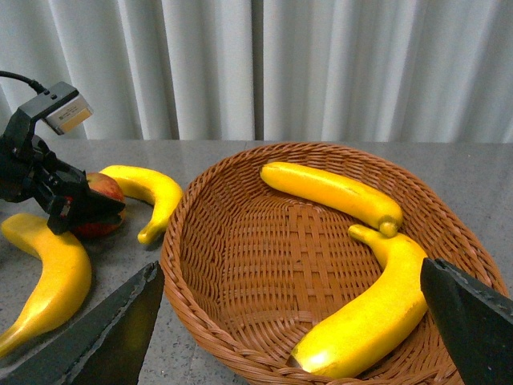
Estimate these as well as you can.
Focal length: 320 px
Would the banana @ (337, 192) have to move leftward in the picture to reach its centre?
yes
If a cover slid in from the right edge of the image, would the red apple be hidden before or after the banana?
after
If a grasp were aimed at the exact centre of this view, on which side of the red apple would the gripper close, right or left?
right
